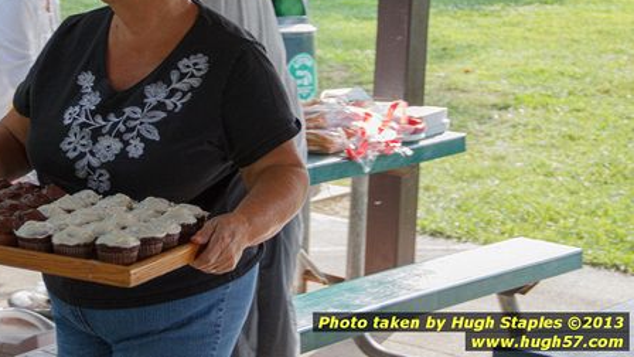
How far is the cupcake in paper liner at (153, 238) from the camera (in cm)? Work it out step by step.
Endpoints: (126, 231), (180, 228)
Physical size: about 9.8 cm
Apparent size = sqrt((180 - 126)^2 + (231 - 228)^2) = 54 px
Focal length: about 1290 px
Distance from the camera = focal length * physical size / apparent size = 1290 * 9.8 / 54 = 234.1 cm
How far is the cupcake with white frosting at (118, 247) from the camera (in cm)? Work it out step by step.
Endpoints: (95, 247), (140, 247)
Physical size: about 8.3 cm
Apparent size = 140 - 95 = 45 px
Distance from the camera = focal length * physical size / apparent size = 1290 * 8.3 / 45 = 237.9 cm
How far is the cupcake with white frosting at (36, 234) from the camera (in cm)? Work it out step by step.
Endpoints: (15, 236), (52, 236)
Physical size: about 7.1 cm
Apparent size = 52 - 15 = 37 px
Distance from the camera = focal length * physical size / apparent size = 1290 * 7.1 / 37 = 247.5 cm
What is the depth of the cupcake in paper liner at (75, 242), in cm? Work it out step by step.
Endpoints: (51, 241), (94, 241)
Physical size: about 7.9 cm
Apparent size = 94 - 51 = 43 px
Distance from the camera = focal length * physical size / apparent size = 1290 * 7.9 / 43 = 237.0 cm
